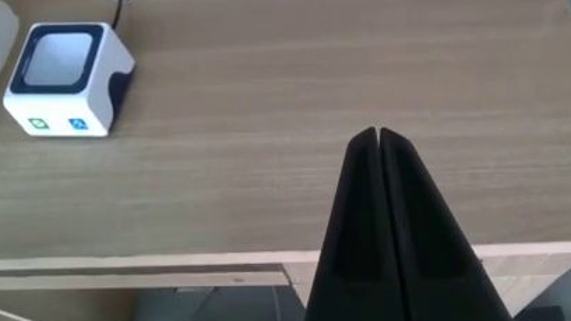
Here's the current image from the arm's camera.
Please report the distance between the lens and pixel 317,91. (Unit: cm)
51.4 centimetres.
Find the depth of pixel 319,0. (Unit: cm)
59.3 centimetres.
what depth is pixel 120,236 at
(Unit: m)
0.454 metres.
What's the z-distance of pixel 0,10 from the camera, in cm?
63.0 centimetres.
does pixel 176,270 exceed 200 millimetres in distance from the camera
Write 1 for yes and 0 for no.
1
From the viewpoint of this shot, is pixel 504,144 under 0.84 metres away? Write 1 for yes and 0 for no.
1
